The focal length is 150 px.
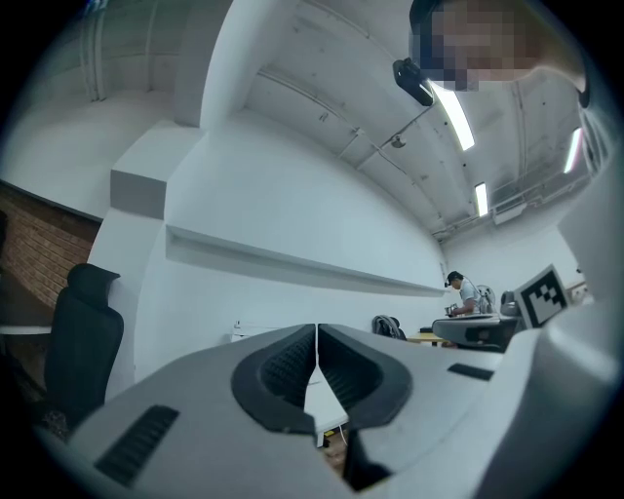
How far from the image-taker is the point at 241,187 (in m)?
0.908

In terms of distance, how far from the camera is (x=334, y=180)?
154.7 cm

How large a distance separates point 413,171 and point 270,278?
2.734m

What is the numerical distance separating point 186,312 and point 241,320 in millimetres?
321

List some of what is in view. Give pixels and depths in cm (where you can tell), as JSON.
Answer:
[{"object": "black chair", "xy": [83, 341]}, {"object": "white wall", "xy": [293, 219], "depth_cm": 105.2}, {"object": "person", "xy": [466, 290]}]

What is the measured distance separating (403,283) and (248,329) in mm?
1837

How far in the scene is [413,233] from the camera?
2465mm

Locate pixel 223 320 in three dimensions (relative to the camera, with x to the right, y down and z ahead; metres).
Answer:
(-0.521, 0.416, 0.731)

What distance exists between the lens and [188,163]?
0.623 metres

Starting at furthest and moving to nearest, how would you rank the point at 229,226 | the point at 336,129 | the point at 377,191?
1. the point at 377,191
2. the point at 336,129
3. the point at 229,226

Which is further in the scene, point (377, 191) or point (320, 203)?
point (377, 191)

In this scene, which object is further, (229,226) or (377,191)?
(377,191)

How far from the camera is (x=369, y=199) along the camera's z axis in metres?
1.851

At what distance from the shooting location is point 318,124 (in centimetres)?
146.1

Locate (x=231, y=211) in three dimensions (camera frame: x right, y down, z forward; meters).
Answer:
(-0.501, -0.233, 0.820)

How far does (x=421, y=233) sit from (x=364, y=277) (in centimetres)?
240.6

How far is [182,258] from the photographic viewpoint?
710 mm

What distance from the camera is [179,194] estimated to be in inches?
25.16
